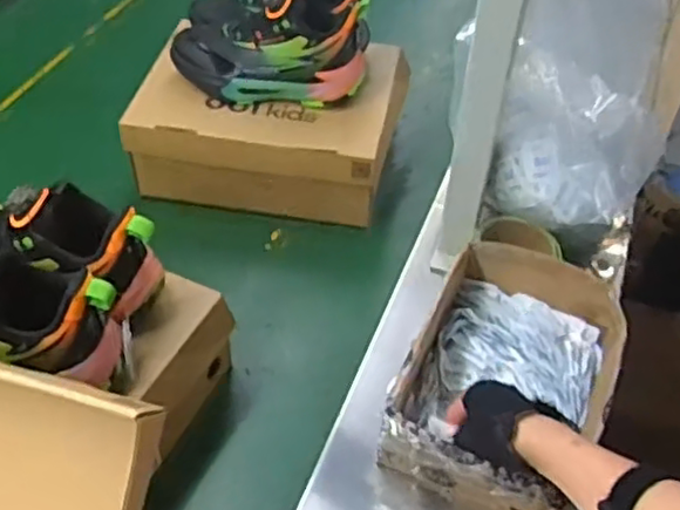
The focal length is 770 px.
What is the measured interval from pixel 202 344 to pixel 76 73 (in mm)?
597

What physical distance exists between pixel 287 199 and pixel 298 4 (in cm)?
22.3

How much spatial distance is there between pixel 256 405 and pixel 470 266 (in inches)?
10.24

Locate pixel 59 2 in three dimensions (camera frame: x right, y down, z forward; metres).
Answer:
(-0.468, -0.420, 1.293)

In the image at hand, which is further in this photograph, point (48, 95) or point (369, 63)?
point (48, 95)

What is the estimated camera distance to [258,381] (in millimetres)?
789

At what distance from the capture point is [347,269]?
0.901m

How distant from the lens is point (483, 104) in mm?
728

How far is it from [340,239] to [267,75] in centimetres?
21.4

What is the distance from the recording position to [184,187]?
0.943 metres

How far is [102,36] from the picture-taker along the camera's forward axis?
118.8 centimetres

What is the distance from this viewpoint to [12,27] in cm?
120.9

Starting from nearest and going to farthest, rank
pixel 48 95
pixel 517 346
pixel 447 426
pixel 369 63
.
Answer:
pixel 447 426 < pixel 517 346 < pixel 369 63 < pixel 48 95

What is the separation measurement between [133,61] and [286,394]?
605 mm

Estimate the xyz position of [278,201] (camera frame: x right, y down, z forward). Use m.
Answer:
(-0.074, -0.065, 0.927)

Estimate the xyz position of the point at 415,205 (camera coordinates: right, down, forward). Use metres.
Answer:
(0.094, -0.061, 0.956)

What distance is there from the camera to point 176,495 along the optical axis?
2.312 feet

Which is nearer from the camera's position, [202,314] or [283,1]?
[202,314]

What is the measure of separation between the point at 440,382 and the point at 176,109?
44.6 cm

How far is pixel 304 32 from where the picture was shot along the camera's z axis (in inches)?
33.92

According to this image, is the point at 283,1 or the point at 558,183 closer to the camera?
the point at 558,183

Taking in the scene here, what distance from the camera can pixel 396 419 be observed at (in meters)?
0.630

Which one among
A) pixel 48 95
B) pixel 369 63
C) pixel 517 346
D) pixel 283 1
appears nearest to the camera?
pixel 517 346
